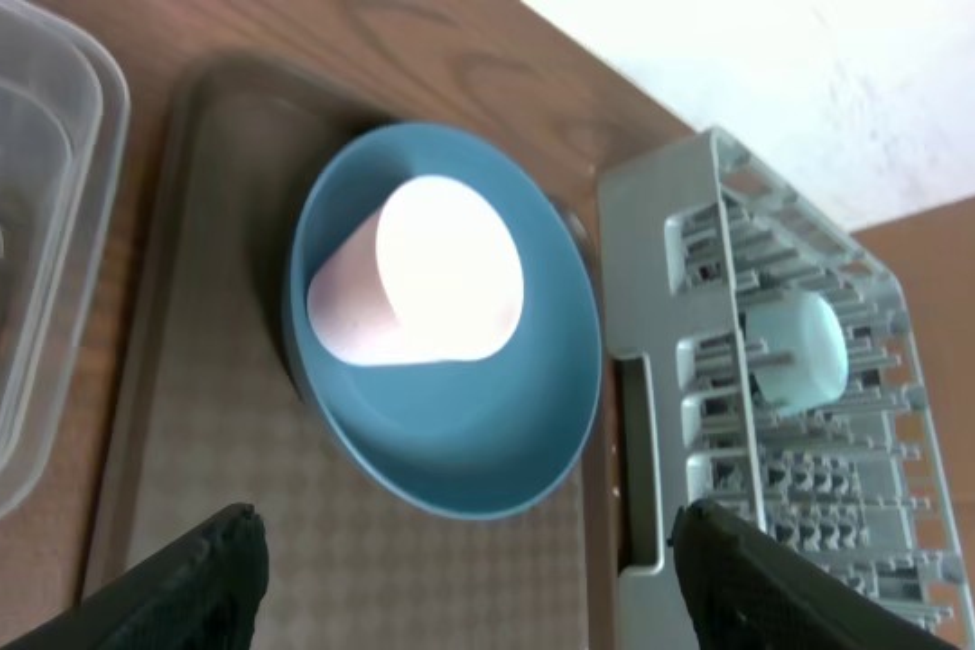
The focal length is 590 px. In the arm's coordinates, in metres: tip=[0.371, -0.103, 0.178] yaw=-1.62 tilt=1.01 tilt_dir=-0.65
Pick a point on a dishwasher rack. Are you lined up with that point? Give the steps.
Dishwasher rack: at (717, 237)
Going straight down, the gripper lands at: (144, 518)
Gap right in the picture ≈ 0.312 m
Gap up in the picture ≈ 0.192 m
Picture right, in the arm's axes = (cos(yaw), sin(yaw)) = (cos(-1.62), sin(-1.62)) = (-0.049, -0.999)
Picture up, in the arm's axes = (-sin(yaw), cos(yaw)) = (0.999, -0.049)
Move = gap right × picture right + gap up × picture up = 0.312 × (-0.049, -0.999) + 0.192 × (0.999, -0.049) = (0.177, -0.321) m
Target = tip + move = (0.371, -0.103) + (0.177, -0.321) = (0.548, -0.424) m
Distance to move = √(0.177² + (-0.321)²) = 0.367 m
Lined up (within 0.02 m)? 0.367 ≥ 0.02, so no
